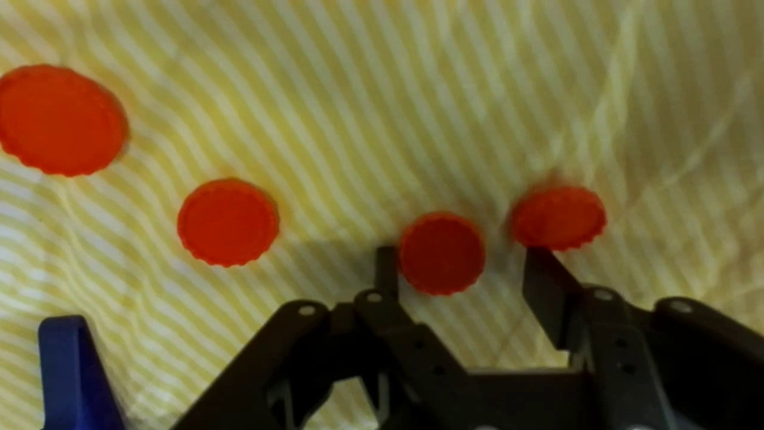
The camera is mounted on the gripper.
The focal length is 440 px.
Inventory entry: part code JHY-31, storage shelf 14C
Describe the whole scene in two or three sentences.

Four red-orange discs with scalloped edges lie spread out on a yellow and white striped cloth. A black robotic gripper reaches in from the bottom, with its fingers near the two discs on the right. Part of a dark blue object is visible at the lower left.

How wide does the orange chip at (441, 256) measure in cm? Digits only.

3.2

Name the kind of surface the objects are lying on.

Yellow and white striped fabric

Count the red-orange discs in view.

There are four red-orange discs.

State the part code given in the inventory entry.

JHY-31

